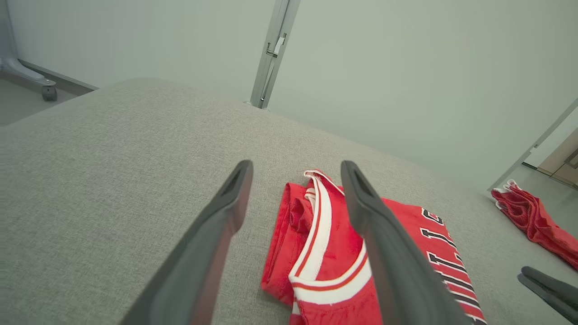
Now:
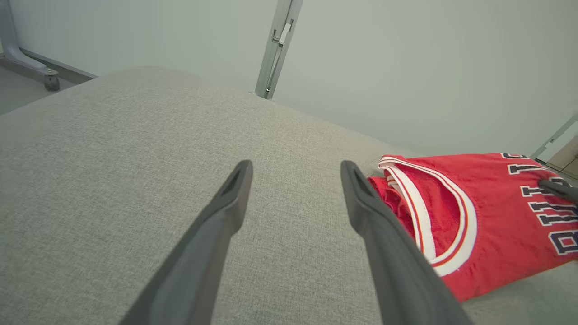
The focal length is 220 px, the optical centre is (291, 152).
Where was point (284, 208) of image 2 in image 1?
[276, 210]
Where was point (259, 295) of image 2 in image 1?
[253, 289]
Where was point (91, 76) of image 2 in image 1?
[91, 88]
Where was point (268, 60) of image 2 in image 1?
[262, 72]
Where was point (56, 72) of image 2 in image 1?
[54, 83]
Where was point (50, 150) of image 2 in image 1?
[58, 158]
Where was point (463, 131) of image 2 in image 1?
[451, 137]
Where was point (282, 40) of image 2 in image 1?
[276, 52]
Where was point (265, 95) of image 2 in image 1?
[260, 105]
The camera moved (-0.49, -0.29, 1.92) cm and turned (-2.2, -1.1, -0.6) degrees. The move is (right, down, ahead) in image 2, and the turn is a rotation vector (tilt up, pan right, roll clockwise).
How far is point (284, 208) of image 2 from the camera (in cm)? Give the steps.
In image 1: (276, 210)
Lens distortion: small
Corrected for the turn = (276, 210) rotated by (2.2, 1.1, 0.6) degrees = (280, 201)
Shift in y = 201 - 208 = -7 px, too small to triangulate
Depth ≈ 22.2 cm
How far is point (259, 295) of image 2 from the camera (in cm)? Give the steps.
In image 1: (253, 289)
Lens distortion: small
Corrected for the turn = (253, 289) rotated by (2.2, 1.1, 0.6) degrees = (257, 277)
Shift in y = 277 - 295 = -18 px
Pixels from centre = 277 - 152 = 125 px
Depth = (focal length · move down - pixels from centre · move ahead) / shift = (220 · (-0.29) - 125 · 1.92) / (-18) = (-63.8 - 240) / (-18) = -303.8 / (-18) = 16.9 cm
